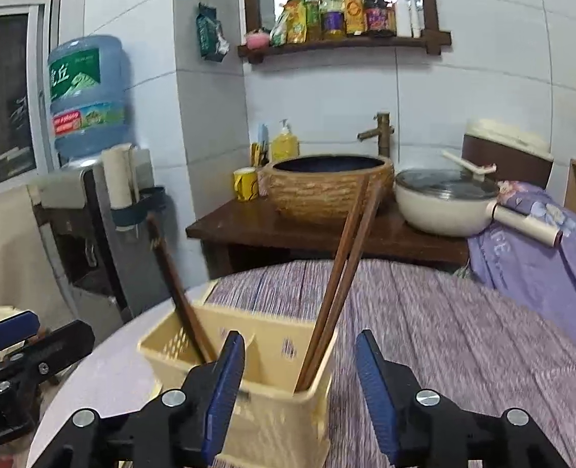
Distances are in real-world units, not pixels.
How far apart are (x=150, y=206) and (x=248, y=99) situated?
2.016 ft

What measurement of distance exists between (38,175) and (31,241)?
0.784ft

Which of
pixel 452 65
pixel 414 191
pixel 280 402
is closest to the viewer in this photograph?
pixel 280 402

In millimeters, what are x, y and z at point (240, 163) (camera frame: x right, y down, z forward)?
(-187, -277, 1203)

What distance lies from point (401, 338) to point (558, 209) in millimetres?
552

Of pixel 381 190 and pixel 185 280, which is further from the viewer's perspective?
pixel 185 280

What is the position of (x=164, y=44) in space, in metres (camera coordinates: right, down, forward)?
(-0.381, -0.590, 0.792)

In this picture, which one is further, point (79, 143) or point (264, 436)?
point (79, 143)

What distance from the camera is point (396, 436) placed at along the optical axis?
0.07 meters

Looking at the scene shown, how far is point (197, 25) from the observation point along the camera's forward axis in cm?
84.7

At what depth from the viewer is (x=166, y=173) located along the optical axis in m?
0.97

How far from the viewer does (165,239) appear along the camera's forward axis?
1.08 meters

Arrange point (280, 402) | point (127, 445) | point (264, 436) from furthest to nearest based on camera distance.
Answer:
point (264, 436) → point (280, 402) → point (127, 445)

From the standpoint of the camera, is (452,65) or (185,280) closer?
(452,65)

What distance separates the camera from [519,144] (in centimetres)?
69.4

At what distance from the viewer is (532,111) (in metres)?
0.81

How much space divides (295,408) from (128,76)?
1111 mm

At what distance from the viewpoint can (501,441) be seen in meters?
0.06

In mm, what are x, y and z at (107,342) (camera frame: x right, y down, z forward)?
(-303, 175, 438)

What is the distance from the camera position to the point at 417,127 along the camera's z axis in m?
1.00

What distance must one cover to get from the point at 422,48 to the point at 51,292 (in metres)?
1.59

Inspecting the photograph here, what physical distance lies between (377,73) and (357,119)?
0.19 metres

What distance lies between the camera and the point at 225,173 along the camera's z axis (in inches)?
44.24
